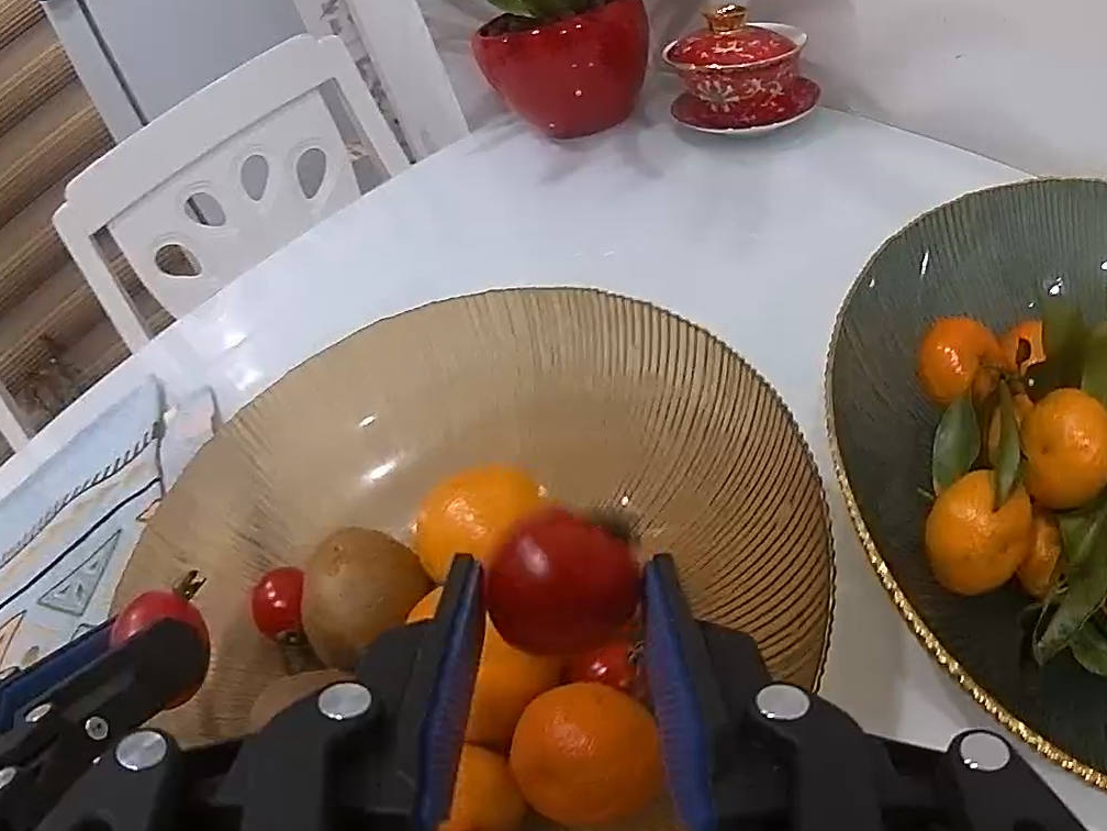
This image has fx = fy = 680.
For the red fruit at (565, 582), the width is 0.027 meters.
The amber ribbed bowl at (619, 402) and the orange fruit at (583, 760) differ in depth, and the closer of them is the orange fruit.
